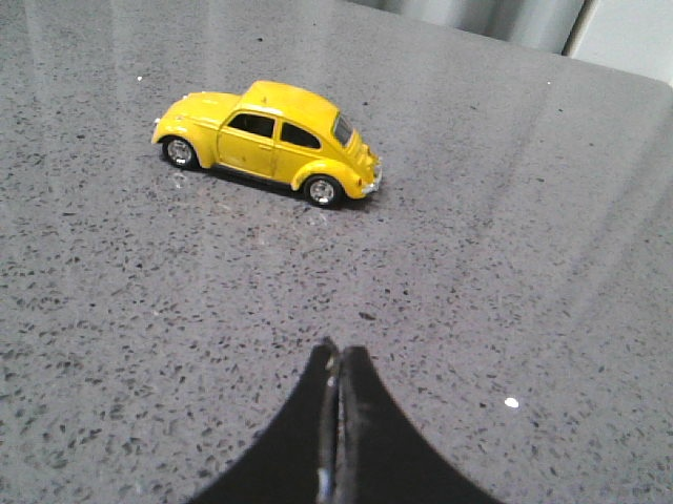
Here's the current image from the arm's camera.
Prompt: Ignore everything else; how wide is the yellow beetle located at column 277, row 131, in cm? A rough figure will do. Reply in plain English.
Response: Measured across, the yellow beetle located at column 277, row 131 comes to 5 cm.

